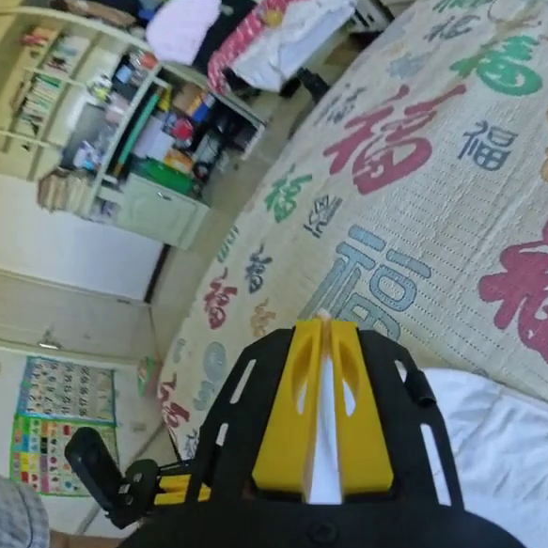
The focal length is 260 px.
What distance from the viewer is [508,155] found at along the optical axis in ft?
0.577

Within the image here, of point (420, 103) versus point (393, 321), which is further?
point (420, 103)

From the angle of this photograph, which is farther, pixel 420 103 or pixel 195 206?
pixel 195 206

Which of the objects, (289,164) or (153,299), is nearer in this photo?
(289,164)

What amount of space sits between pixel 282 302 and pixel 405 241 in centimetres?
17.5

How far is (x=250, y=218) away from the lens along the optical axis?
486mm

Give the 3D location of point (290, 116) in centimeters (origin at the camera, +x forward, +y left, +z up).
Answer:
(139.2, -5.8, 89.4)

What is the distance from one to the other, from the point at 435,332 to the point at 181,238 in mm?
1846

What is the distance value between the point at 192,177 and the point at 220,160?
23.8 centimetres

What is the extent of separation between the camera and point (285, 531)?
3.6cm

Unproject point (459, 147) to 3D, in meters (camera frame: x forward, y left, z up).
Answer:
(0.218, -0.181, 0.143)

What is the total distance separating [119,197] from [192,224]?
1.685 ft

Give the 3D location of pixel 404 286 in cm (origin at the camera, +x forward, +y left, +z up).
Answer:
(22.4, -11.9, -0.8)

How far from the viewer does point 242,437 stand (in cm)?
6.4

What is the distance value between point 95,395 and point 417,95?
1.885m

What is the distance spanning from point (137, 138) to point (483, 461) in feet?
6.678

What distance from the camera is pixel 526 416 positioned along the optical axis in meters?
0.109

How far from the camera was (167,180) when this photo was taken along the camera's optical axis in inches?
66.43

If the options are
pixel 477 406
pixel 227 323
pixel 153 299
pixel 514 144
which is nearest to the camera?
pixel 477 406

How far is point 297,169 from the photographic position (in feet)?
1.384

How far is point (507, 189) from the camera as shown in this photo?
171 millimetres

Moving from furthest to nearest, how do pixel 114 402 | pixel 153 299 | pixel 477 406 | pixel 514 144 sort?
pixel 153 299, pixel 114 402, pixel 514 144, pixel 477 406

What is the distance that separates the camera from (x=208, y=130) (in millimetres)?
1637
